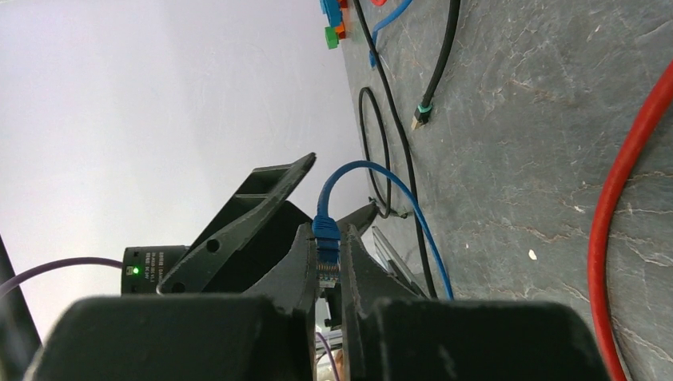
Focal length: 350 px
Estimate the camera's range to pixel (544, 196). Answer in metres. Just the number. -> 0.186
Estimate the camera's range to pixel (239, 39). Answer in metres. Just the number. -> 0.827
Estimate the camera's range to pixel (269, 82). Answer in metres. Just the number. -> 0.845
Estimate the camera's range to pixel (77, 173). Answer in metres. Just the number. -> 0.830
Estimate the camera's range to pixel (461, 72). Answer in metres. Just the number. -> 0.250
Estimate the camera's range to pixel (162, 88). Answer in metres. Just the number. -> 0.827
